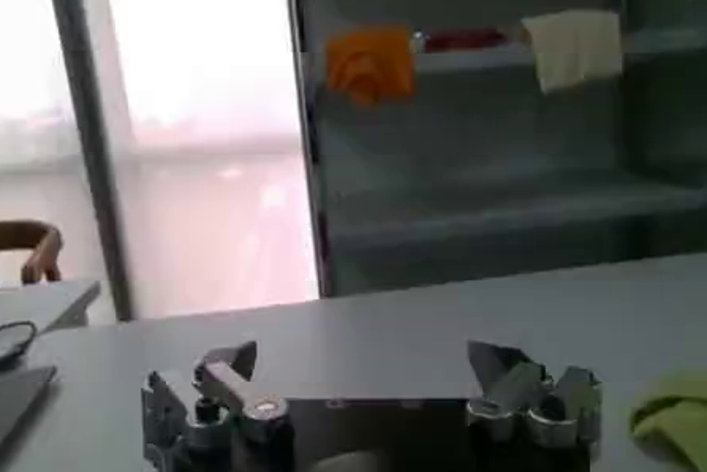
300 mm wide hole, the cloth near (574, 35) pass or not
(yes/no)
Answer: yes
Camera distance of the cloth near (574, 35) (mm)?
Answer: approx. 1108 mm
